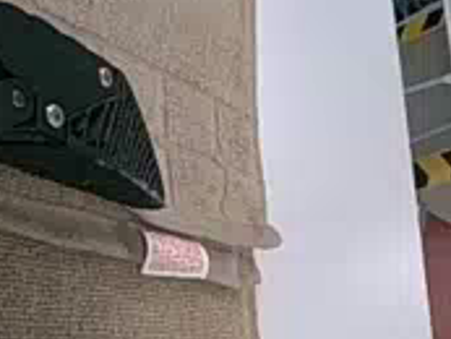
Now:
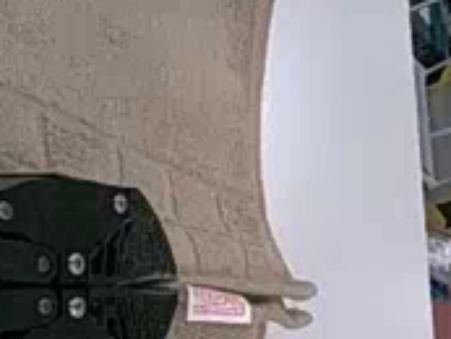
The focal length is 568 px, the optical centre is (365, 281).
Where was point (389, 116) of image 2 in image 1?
[372, 45]
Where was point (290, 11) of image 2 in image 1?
out of view
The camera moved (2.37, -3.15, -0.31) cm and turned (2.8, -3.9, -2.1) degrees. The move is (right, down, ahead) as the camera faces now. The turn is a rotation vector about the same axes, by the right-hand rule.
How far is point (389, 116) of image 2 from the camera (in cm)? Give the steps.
In image 1: (372, 45)
Lens distortion: small
Without the rotation = (372, 45) rotated by (-2.8, 3.9, 2.1) degrees = (418, 77)
Disparity in y = 77 - 116 = -39 px
Pixels from centre = 77 - 281 = -204 px
Depth = (focal length * move down - pixels from centre * move ahead) / disparity = (568 * (-3.15) - (-204) * (-0.31)) / (-39) = (-1789.2 - 63.24) / (-39) = -1852.44 / (-39) = 47.5 cm
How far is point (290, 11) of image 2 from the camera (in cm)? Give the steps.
In image 1: out of view, so can't triangulate
Depth by eye: about 38.4 cm
